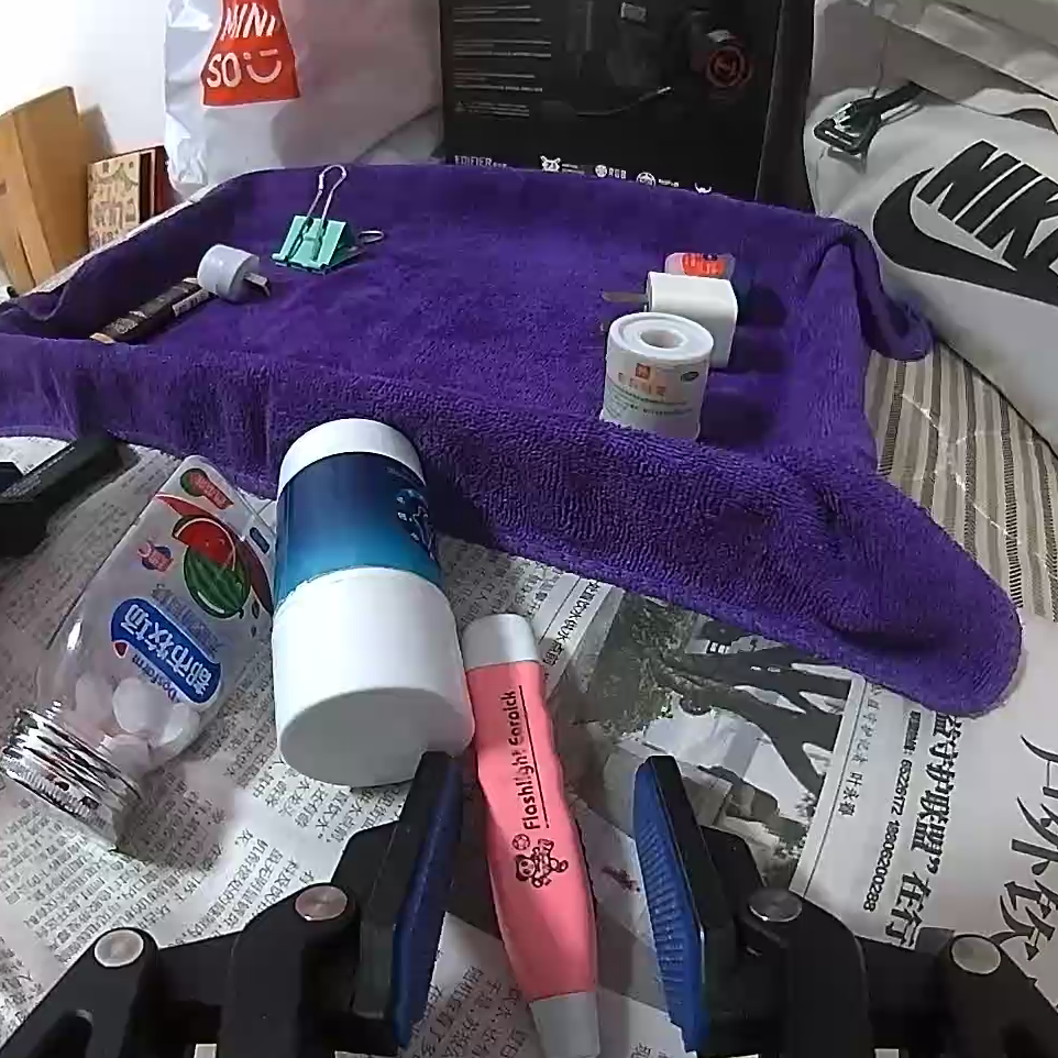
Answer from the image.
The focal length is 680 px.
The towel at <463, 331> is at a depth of 0.229 meters.
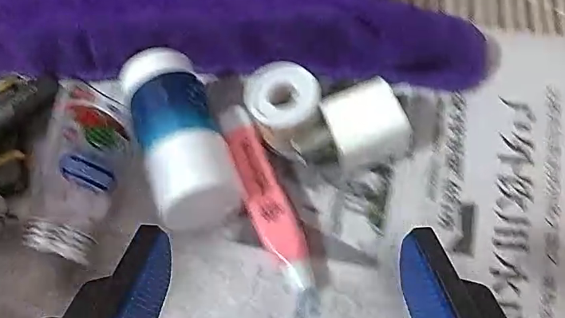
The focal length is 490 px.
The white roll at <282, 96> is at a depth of 0.200 meters.
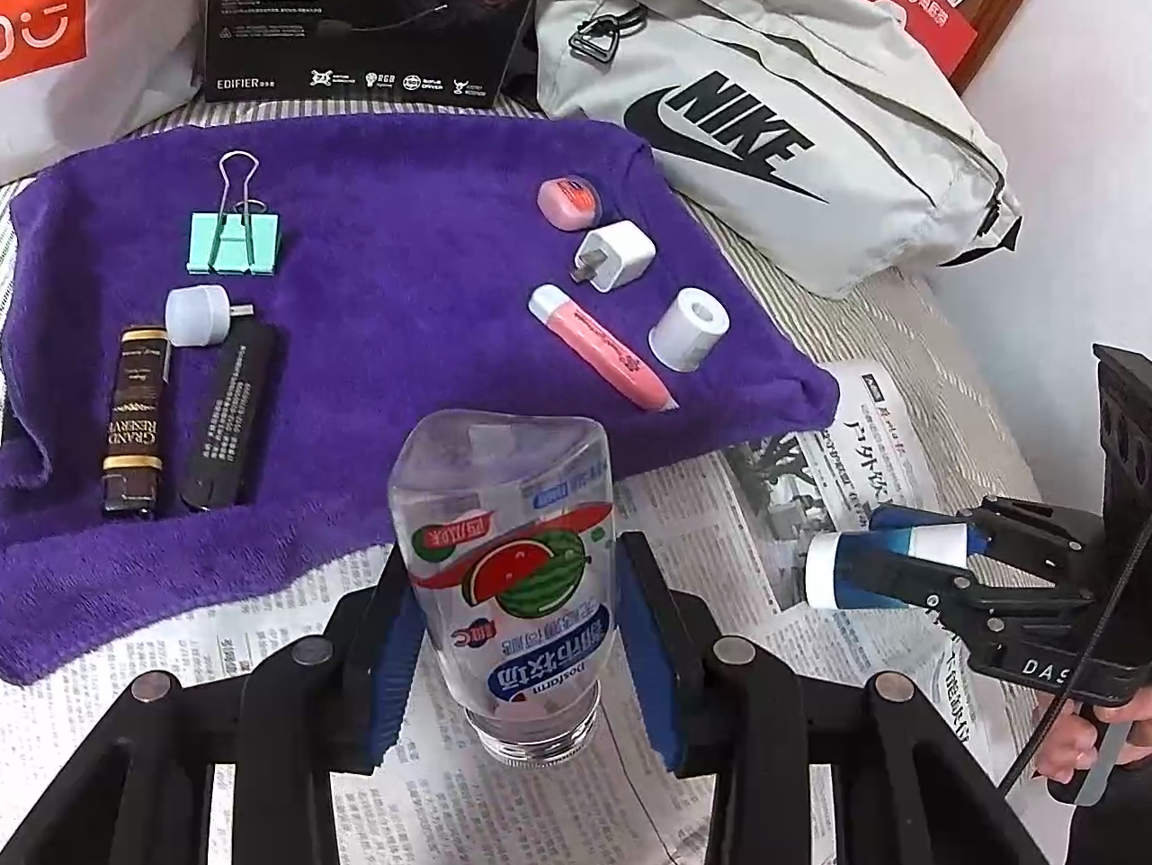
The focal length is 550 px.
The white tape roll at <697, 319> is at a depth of 0.245 meters.
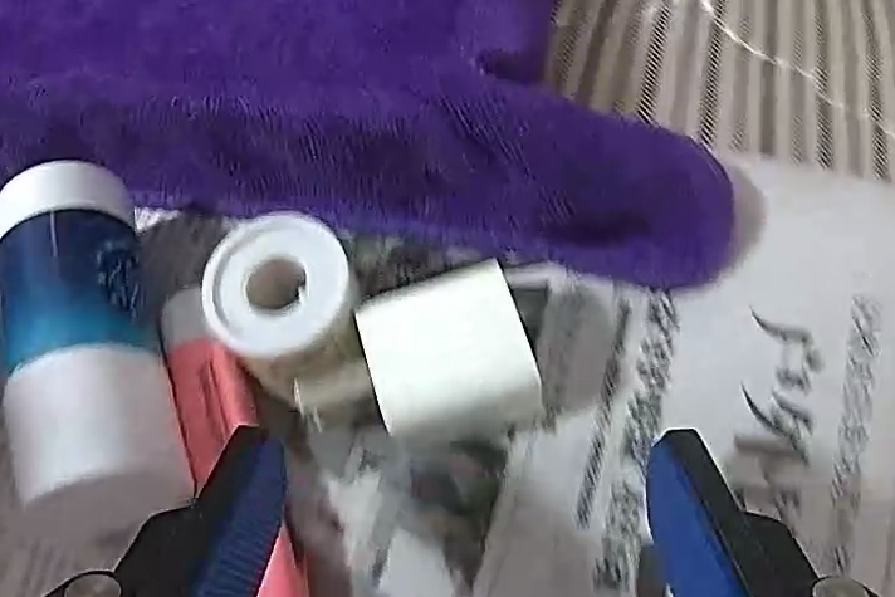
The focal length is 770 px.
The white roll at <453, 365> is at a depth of 0.131 meters.
